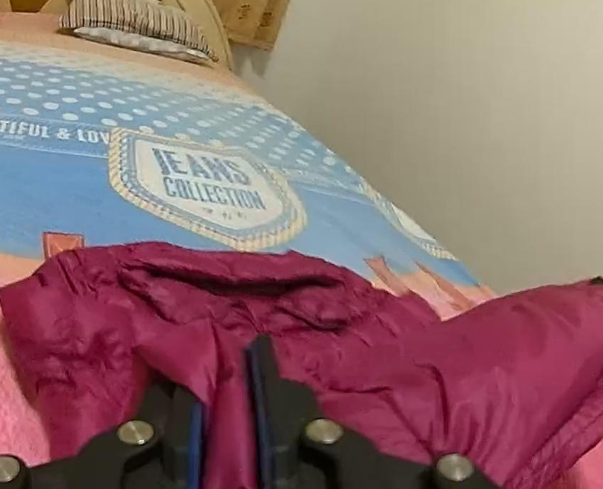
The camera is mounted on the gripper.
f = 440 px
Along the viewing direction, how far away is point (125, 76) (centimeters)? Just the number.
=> 90.8
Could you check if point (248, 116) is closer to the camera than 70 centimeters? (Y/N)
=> N
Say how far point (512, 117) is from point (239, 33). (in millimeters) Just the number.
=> 1119
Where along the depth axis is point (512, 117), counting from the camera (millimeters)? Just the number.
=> 1218
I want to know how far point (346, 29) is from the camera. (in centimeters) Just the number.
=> 159.7
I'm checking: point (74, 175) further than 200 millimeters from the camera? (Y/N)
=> Y
